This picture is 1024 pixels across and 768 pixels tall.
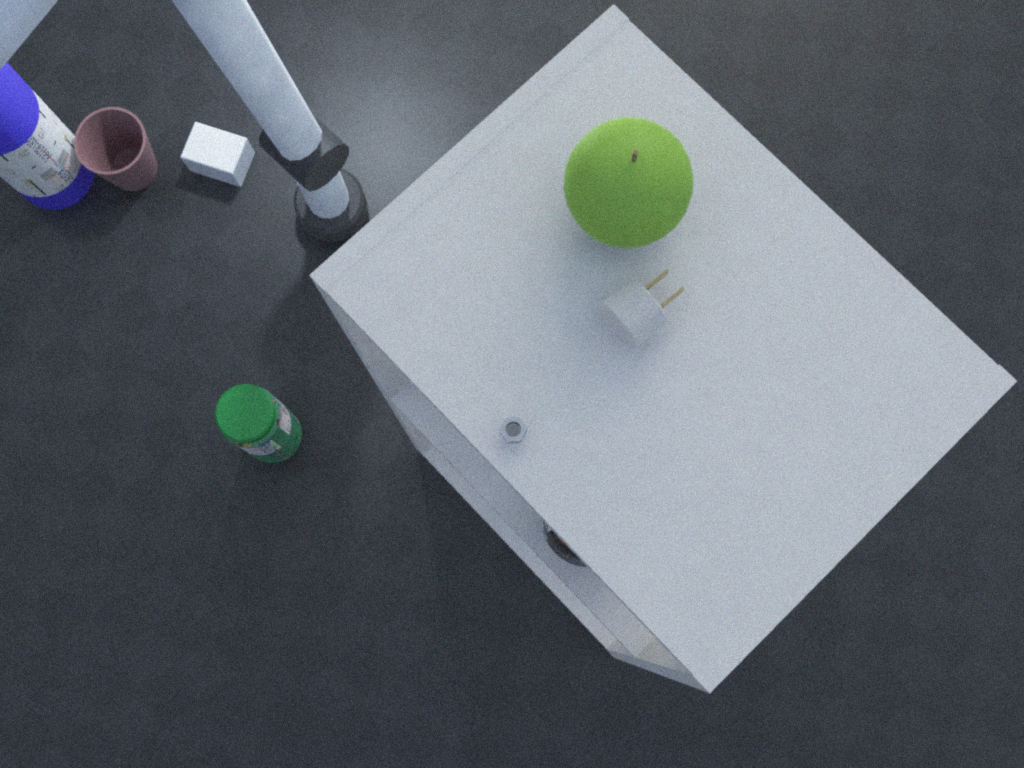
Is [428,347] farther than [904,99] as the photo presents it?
No

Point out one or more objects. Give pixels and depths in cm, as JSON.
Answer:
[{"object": "block", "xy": [218, 154], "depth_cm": 129.3}, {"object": "jar", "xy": [258, 423], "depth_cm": 113.0}]

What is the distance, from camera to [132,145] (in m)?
1.333

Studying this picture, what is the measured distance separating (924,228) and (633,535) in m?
0.850

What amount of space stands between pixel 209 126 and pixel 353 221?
0.645 feet

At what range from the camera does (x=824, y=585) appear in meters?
1.232

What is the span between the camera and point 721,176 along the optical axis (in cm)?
64.6

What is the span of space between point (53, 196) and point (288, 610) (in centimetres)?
52.8

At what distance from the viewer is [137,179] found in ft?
4.250

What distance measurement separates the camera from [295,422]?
123.5 cm

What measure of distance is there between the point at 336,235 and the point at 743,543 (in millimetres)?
797

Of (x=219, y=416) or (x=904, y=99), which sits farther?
(x=904, y=99)

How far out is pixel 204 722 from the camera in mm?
1211

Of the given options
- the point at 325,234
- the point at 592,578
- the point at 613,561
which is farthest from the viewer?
the point at 325,234

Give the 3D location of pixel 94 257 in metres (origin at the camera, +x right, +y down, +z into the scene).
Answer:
(-0.472, -0.143, 1.314)

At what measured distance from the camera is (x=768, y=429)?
24.29 inches

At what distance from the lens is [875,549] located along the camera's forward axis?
1.239 meters

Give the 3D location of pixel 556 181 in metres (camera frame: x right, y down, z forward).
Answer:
(0.025, -0.113, 0.646)
